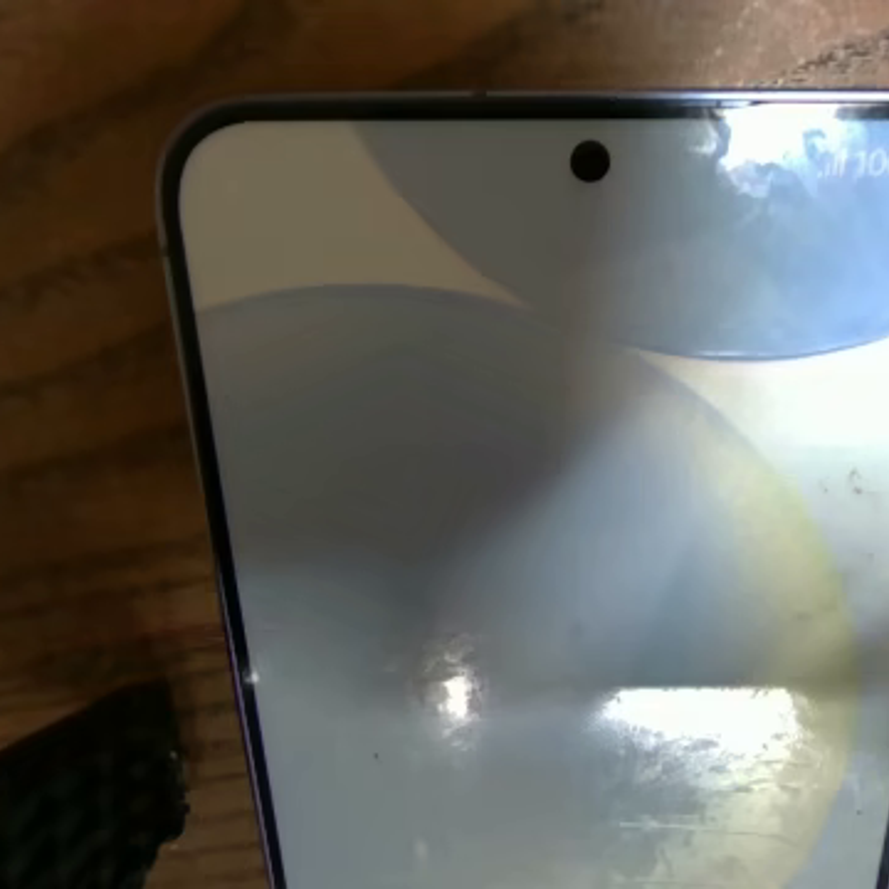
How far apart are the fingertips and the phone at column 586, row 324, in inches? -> ~2.0 in
